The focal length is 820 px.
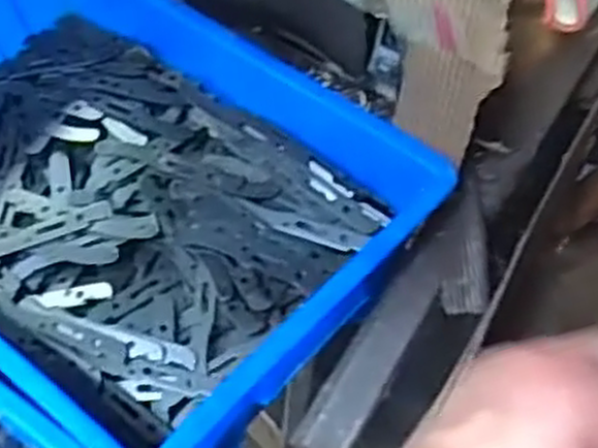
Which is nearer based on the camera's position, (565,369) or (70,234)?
(565,369)

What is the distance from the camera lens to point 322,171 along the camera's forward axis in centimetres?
62.3

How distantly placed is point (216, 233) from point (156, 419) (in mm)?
140

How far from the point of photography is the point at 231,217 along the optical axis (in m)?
0.617

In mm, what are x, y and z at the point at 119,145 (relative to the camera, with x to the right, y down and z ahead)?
(-145, -64, 648)

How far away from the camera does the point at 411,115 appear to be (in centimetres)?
56.2

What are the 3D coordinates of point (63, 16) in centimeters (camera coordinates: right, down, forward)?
(-21.7, -19.2, 73.2)

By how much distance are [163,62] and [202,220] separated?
161 mm

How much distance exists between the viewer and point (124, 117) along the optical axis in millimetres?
666

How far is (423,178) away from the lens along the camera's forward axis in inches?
22.78

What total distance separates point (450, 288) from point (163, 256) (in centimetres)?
21.1

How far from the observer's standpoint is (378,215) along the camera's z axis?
62.0cm

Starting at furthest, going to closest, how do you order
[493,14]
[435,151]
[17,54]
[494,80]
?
1. [17,54]
2. [435,151]
3. [494,80]
4. [493,14]

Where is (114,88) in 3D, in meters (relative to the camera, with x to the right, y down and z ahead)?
(-0.158, -0.116, 0.684)

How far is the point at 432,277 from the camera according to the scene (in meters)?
0.598

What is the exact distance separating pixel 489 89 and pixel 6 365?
0.343m

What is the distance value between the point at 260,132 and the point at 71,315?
0.201 m

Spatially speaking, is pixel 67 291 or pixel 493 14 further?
pixel 67 291

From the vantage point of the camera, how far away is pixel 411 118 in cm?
56.6

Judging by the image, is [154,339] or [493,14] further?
[154,339]

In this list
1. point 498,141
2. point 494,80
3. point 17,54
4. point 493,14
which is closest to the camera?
point 493,14

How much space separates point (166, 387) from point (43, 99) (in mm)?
283

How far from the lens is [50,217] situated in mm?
631
